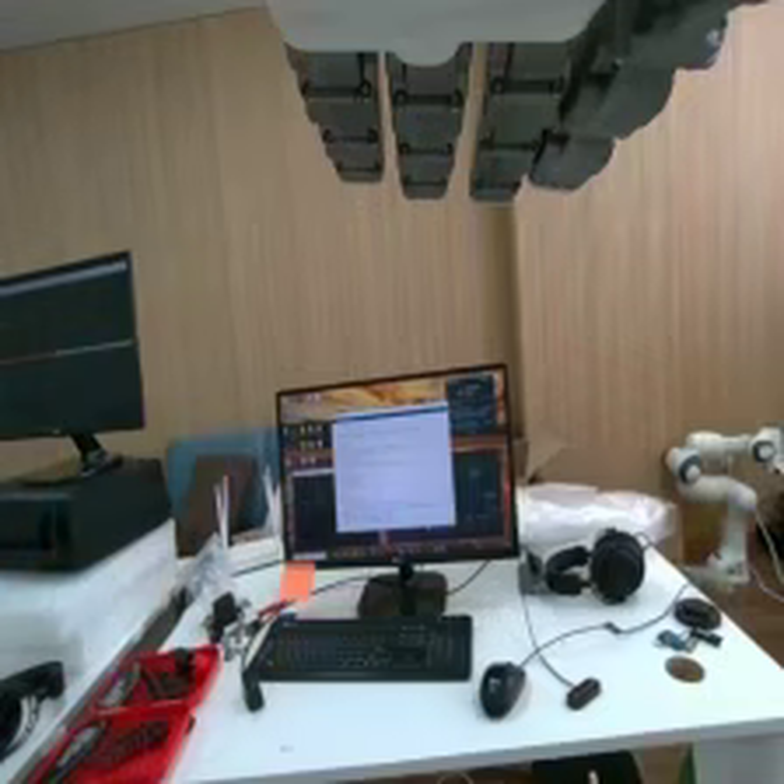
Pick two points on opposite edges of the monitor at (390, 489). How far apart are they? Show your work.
Actual span ≈ 51.6 cm
Endpoints: (285, 496), (512, 483)
Span in pixels = √((512 - 285)² + (496 - 483)²) = 227 px
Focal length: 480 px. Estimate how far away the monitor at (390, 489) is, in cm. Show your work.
Depth = focal length × actual span / span in pixels = 480 × 51.6 / 227 = 109.1 cm
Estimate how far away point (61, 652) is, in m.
0.975
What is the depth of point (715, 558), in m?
2.394
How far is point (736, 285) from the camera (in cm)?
248.1
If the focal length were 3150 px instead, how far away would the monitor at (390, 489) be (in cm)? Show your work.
Depth = focal length × actual span / span in pixels = 3150 × 51.6 / 227 = 716.0 cm
